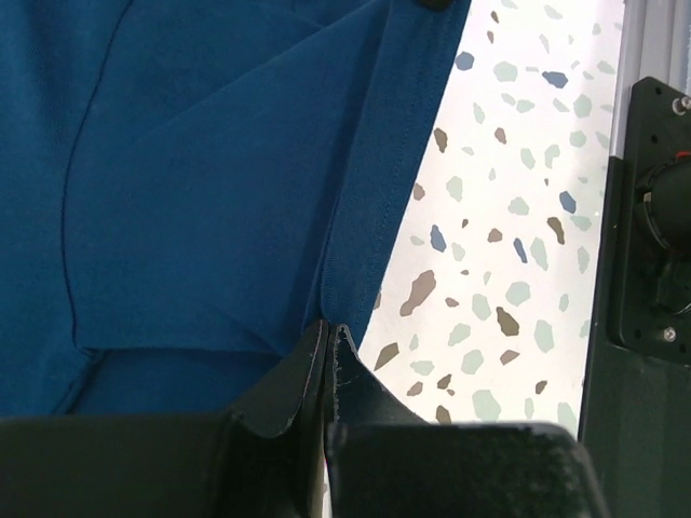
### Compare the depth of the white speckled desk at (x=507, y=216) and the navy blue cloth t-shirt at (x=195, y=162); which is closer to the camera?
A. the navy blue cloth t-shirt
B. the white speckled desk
A. the navy blue cloth t-shirt

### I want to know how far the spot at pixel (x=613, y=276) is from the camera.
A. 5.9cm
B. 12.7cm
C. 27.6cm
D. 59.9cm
C. 27.6cm

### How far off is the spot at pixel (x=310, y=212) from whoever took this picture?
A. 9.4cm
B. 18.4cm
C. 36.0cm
B. 18.4cm

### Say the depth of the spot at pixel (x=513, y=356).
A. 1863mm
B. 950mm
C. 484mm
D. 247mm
D. 247mm

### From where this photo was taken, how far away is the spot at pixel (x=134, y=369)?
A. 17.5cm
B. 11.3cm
A. 17.5cm

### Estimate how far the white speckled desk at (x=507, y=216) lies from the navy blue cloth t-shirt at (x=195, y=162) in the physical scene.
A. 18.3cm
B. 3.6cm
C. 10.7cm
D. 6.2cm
A. 18.3cm

